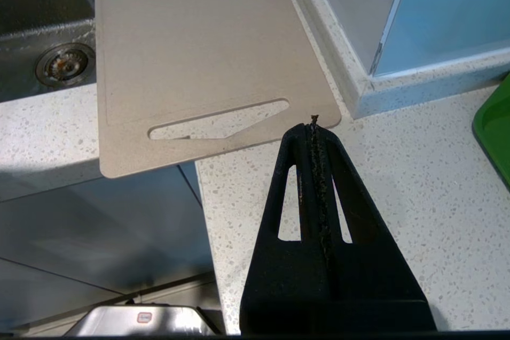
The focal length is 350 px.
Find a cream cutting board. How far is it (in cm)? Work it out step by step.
Position in the image: (205, 52)
Edge pixels: (96, 66), (316, 58)
Span in the image = √((316 − 96)² + (66 − 58)²) = 220 px
Actual span ≈ 25.3 cm
Depth = focal length × actual span ÷ span in the image = 350 × 25.3 ÷ 220 = 40.2 cm
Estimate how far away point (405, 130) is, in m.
0.344
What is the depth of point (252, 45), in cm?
40.1
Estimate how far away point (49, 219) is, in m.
0.422
